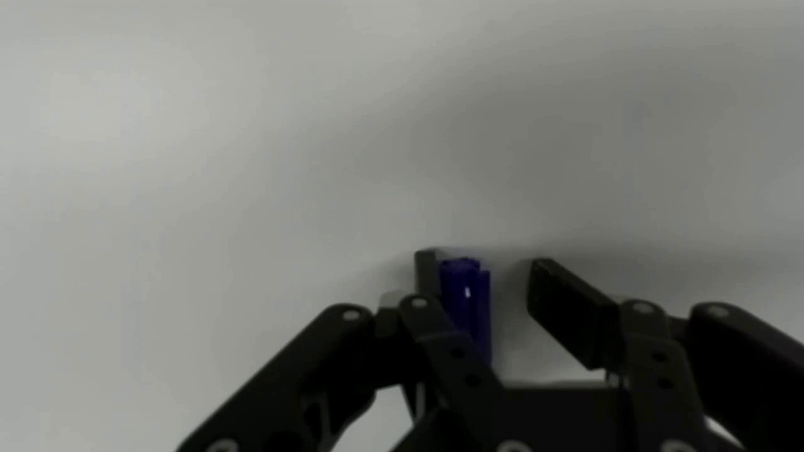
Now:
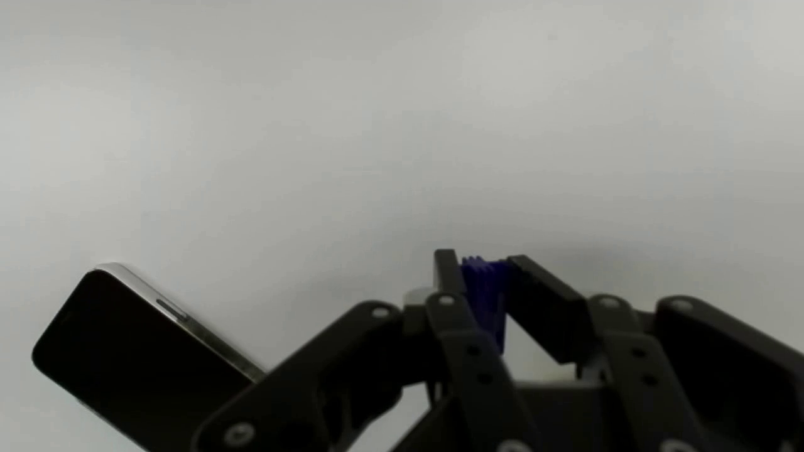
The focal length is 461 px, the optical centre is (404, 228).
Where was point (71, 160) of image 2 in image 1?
[174, 308]
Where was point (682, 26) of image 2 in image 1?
out of view
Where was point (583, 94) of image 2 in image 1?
out of view
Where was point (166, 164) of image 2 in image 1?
[286, 310]
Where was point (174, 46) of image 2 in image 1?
[280, 166]
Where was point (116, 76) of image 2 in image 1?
[212, 209]
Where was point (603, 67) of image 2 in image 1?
out of view
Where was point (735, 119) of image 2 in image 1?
out of view
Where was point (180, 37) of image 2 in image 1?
[287, 154]
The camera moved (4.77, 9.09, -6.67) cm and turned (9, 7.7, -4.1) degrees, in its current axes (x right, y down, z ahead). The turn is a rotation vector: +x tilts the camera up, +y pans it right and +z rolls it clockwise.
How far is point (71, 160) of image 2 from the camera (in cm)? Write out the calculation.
Match in image 1: (174, 308)
Lens distortion: small
Corrected for the turn = (174, 308) rotated by (-9, -7.7, 4.1) degrees = (70, 374)
Parallax in y = 374 - 160 = 214 px
Pixels from centre = 374 - 228 = 146 px
Depth = (focal length × move down - pixels from centre × move ahead) / parallax = (461 × 9.09 - 146 × (-6.67)) / 214 = (4190.49 - (-973.82)) / 214 = 5164.31 / 214 = 24.1 cm
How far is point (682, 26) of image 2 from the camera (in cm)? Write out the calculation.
Match in image 1: out of view, so can't triangulate
Depth by eye ≈ 22.3 cm
